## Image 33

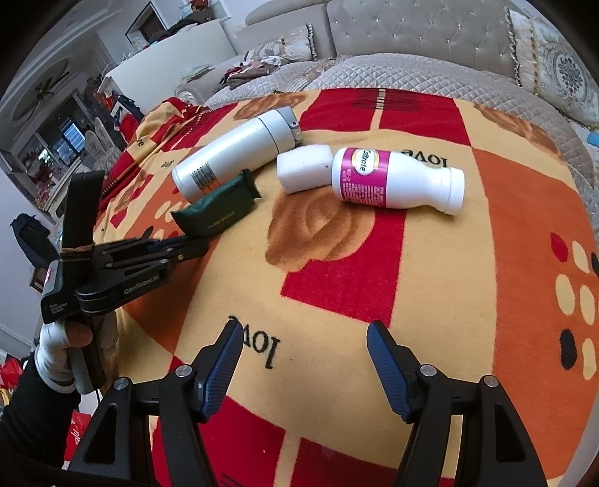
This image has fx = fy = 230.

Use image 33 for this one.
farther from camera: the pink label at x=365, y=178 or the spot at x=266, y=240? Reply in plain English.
Farther: the spot at x=266, y=240

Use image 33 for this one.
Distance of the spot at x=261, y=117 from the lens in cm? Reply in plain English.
About 23.9 centimeters from the camera.

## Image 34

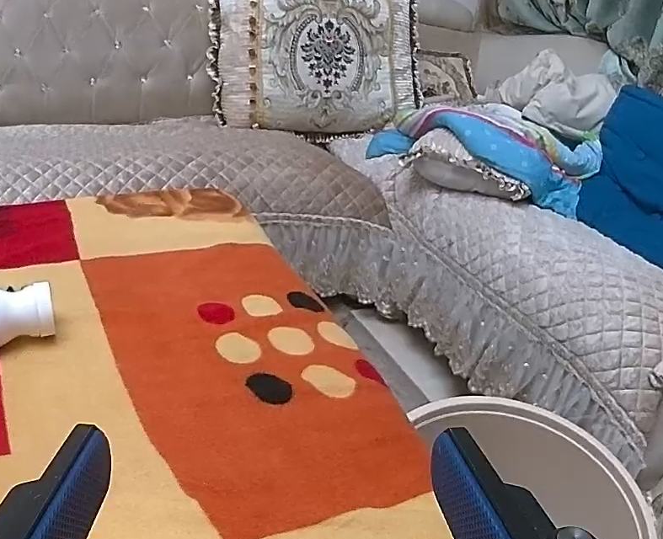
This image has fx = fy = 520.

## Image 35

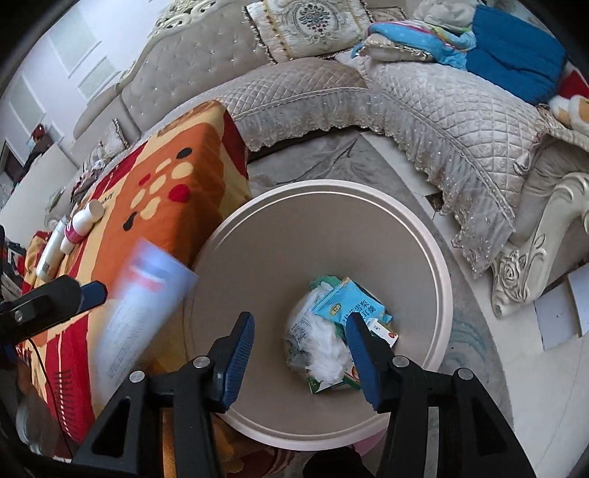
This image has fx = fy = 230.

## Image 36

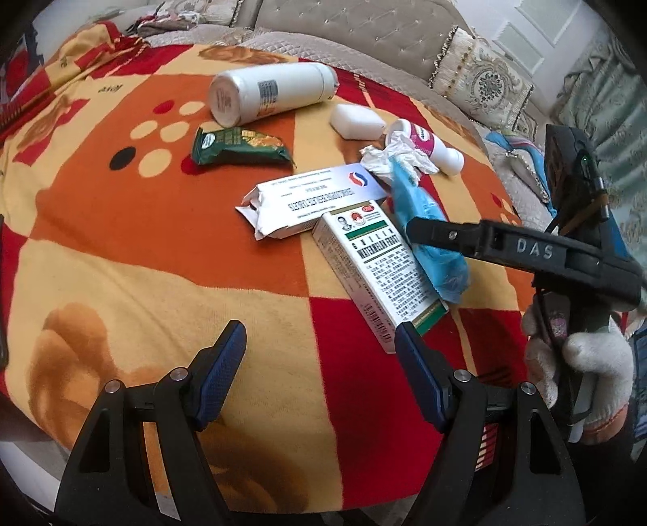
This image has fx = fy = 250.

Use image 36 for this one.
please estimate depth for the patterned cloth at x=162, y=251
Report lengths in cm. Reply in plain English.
Estimated at 14.5 centimeters.

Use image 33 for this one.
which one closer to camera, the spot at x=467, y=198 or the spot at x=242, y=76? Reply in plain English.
Looks like the spot at x=467, y=198.

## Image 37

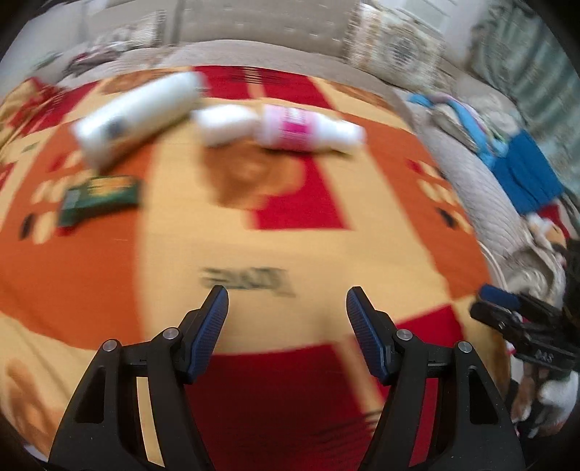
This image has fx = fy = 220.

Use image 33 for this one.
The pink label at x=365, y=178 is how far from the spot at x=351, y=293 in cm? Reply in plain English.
Straight line: 8.8 centimeters.

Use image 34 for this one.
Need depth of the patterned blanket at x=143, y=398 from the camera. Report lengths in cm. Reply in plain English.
Somewhere near 30.2 centimeters.

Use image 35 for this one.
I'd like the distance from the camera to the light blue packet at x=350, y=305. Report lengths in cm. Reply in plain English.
That's 33.7 centimeters.

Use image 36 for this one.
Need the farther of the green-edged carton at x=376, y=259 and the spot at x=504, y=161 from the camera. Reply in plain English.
My answer is the spot at x=504, y=161.

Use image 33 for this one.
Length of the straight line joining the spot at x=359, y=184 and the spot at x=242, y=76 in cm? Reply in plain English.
Roughly 135.8 centimeters.

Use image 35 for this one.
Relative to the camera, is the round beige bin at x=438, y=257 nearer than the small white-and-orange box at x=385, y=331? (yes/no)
yes

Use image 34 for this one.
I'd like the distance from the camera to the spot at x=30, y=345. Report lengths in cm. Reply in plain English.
Approximately 32.6 centimeters.

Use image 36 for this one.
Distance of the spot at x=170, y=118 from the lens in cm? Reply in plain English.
I'd say 20.6 centimeters.

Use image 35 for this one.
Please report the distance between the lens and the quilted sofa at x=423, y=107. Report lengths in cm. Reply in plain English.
The depth is 46.2 centimeters.

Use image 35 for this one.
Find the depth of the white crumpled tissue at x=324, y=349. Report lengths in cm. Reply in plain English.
31.1 centimeters.

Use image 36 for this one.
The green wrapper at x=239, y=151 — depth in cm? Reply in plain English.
Approximately 18.5 centimeters.

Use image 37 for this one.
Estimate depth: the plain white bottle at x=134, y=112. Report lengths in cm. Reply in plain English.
It's about 16.0 centimeters away.

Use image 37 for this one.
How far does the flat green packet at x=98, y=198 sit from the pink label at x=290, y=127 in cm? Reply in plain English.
roughly 19.0 centimeters

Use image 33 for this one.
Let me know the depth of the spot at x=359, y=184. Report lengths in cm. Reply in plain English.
The spot at x=359, y=184 sits about 16.8 centimeters away.

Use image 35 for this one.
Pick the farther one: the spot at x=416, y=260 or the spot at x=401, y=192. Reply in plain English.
The spot at x=401, y=192, by depth.

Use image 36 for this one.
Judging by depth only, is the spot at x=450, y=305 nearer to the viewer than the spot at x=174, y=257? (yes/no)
no

